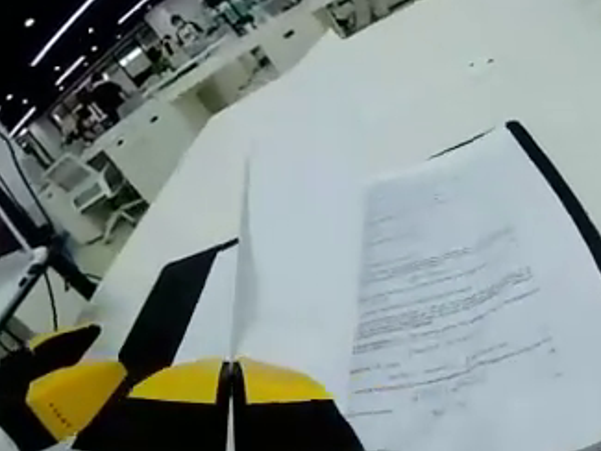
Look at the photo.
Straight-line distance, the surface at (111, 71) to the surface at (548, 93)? Approximately 595 cm.
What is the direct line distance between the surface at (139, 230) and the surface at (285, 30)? Approximately 190 cm.
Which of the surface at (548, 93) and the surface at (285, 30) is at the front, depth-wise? The surface at (548, 93).
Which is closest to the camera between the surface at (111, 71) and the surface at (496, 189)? The surface at (496, 189).
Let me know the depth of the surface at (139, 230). Approximately 73 cm.
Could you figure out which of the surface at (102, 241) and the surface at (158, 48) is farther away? The surface at (158, 48).
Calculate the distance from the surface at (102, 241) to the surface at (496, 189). Approximately 356 cm.
